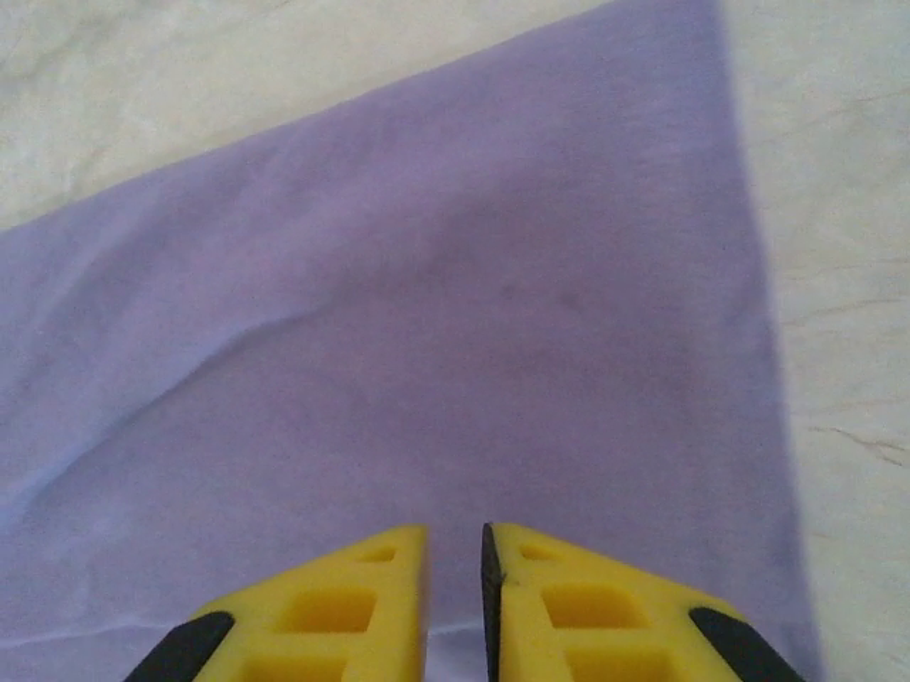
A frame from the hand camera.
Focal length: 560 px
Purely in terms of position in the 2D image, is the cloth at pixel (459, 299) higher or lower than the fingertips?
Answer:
higher
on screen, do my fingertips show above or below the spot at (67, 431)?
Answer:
below
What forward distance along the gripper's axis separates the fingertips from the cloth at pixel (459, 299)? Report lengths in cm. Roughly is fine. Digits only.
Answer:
6
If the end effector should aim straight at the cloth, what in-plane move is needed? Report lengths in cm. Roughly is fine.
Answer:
right 0, then up 2
